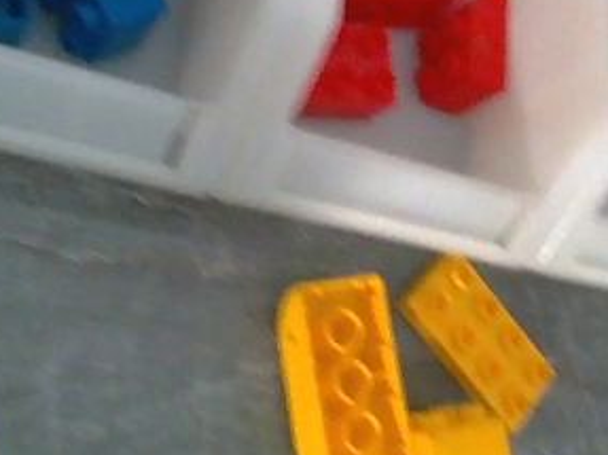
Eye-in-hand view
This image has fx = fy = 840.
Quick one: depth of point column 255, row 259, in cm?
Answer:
Roughly 28.6 centimetres.
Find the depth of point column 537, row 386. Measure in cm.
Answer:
Looks like 31.6 centimetres.
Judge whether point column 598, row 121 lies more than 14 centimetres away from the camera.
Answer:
Yes
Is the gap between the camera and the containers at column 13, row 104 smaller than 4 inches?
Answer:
No
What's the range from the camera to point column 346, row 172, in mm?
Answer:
Point column 346, row 172 sits about 259 millimetres away.
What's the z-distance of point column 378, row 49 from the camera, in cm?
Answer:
The depth is 29.5 centimetres.
